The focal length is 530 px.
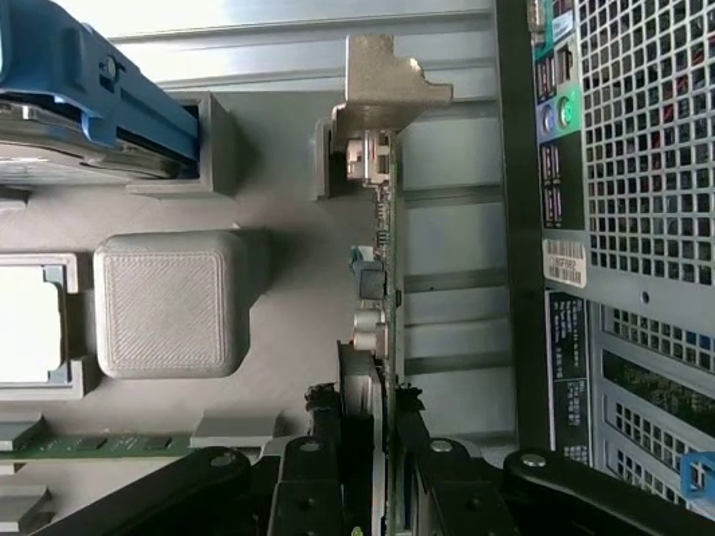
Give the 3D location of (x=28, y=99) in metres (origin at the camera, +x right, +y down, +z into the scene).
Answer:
(-0.060, -0.031, 0.092)

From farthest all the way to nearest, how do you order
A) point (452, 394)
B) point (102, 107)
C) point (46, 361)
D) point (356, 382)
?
point (452, 394) → point (46, 361) → point (356, 382) → point (102, 107)

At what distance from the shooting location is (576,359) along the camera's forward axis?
0.797 ft

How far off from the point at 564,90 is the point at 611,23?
3.6cm

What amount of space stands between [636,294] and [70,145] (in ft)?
0.550

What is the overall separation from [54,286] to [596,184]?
8.74 inches

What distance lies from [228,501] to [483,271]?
182 mm

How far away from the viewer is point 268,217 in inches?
9.49

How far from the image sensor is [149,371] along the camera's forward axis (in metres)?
0.104

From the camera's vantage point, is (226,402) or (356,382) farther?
(226,402)

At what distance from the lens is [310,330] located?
24.7 centimetres

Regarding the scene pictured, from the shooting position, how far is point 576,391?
0.244 m

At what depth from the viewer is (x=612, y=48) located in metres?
0.171

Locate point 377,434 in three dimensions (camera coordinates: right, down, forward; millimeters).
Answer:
(5, 43, 138)

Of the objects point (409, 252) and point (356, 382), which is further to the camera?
point (409, 252)

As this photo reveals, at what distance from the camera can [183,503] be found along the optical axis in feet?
0.290

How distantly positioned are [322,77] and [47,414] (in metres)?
0.203

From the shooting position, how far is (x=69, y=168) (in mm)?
156

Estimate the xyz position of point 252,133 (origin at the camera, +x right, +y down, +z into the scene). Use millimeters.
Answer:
(-48, -61, 237)

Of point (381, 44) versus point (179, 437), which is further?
point (179, 437)

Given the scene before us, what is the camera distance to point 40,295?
0.223 m

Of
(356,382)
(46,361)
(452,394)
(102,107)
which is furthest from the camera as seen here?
(452,394)

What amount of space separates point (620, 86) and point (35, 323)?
0.802 feet
